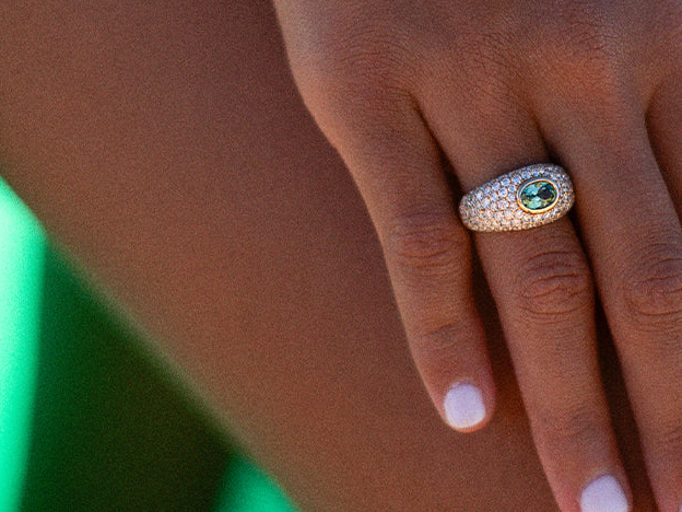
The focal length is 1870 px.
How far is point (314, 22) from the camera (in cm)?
33.0
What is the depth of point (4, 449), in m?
0.386
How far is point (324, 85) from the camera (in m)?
0.327
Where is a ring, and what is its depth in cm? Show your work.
Location: (518, 199)
Edges: (458, 216), (574, 187)
Size in the image = sqrt((574 - 458)^2 + (216 - 187)^2) = 120 px
Actual size: about 2.0 cm
Depth = focal length * actual size / size in the image = 1870 * 2.0 / 120 = 31.2 cm
